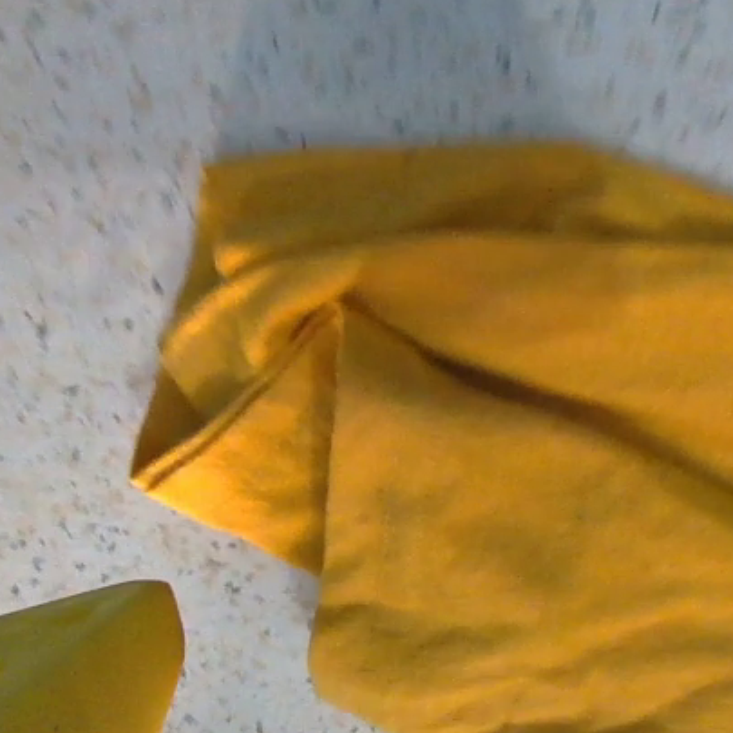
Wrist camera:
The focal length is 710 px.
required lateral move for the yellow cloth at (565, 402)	right
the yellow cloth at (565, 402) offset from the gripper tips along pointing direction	7.4 centimeters
